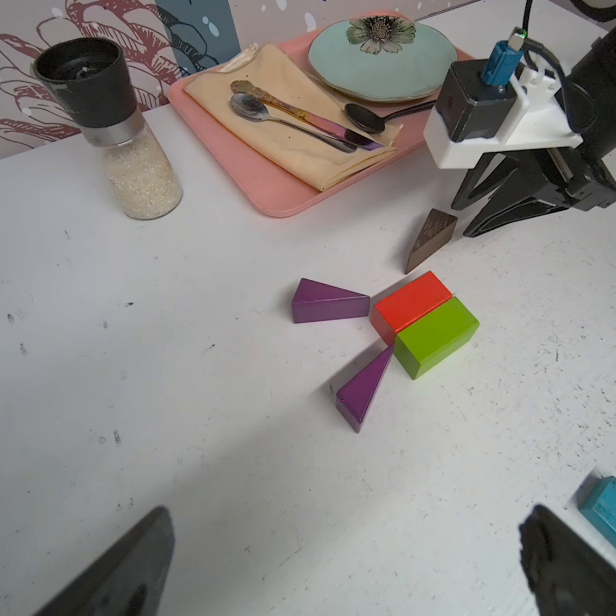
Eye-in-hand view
* **range to the pink tray located at (278,193) from gripper tips (inches):** 13
* **sideways move to the green brick located at (447,328) (inches; positive means right):** 3
* **gripper advance to level with the green brick located at (447,328) (inches):** 7
